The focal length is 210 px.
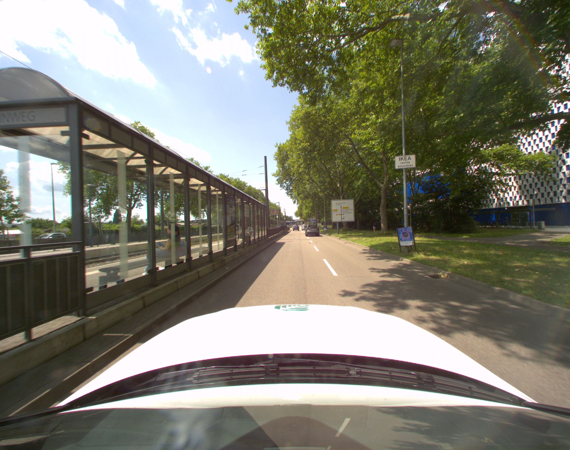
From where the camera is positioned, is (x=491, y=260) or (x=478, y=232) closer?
(x=491, y=260)

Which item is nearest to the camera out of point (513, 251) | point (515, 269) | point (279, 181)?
point (515, 269)

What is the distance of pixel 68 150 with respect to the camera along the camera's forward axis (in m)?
2.70

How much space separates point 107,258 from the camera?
1246cm

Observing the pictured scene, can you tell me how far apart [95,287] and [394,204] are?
57.9 m

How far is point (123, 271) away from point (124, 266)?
0.40 m

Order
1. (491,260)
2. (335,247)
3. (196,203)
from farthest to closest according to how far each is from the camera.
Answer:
(196,203), (335,247), (491,260)

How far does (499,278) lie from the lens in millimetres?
5137

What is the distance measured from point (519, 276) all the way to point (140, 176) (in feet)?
32.8

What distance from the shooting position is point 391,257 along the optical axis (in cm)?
976

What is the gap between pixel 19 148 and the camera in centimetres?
360

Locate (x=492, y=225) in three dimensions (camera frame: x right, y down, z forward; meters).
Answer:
(30.03, 0.20, 31.39)

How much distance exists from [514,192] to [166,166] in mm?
47595

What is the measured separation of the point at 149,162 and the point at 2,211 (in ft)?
107

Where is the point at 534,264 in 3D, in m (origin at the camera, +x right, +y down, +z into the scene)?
(6.97, 1.15, 6.06)

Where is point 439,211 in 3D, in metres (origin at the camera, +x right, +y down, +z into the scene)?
(19.41, -1.50, 27.58)

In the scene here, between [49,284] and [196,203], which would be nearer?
[49,284]

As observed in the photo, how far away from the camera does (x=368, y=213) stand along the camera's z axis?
50.8 meters

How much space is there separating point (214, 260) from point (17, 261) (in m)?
5.05

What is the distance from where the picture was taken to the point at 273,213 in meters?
35.1

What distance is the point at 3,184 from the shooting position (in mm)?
22494

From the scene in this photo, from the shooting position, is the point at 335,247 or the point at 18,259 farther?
the point at 335,247

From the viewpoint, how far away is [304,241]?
19.9 m
